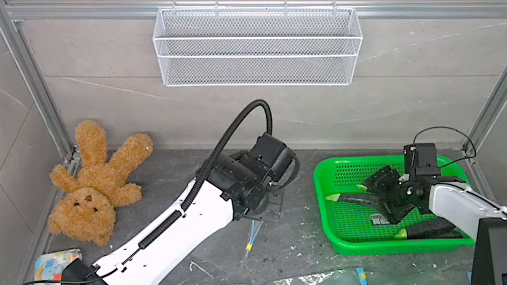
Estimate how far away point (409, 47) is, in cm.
102.8
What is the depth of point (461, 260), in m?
1.002
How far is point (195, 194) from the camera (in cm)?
54.6
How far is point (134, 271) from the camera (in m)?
0.479
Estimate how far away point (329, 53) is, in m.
0.901
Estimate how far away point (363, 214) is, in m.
1.078
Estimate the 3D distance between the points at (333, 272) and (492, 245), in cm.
42.7
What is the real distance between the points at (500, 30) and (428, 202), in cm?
52.8
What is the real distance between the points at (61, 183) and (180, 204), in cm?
63.5
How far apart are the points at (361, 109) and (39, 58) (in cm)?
84.2
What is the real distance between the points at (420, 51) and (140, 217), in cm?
80.8
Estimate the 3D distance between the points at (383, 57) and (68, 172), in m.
0.827
